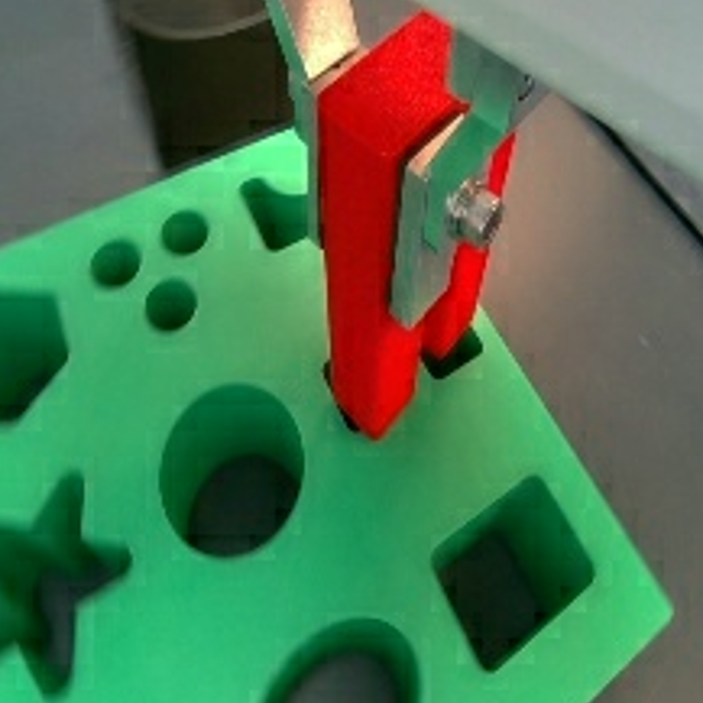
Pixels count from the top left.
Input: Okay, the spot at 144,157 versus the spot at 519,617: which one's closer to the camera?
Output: spot at 519,617
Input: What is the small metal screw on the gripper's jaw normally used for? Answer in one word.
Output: Fastening
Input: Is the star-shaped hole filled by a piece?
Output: No, it's empty.
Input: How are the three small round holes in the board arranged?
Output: In a triangular cluster
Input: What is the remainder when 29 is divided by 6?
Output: The remainder is 5.
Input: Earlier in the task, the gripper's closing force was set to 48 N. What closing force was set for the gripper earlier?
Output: The closing force was set to 48 N.
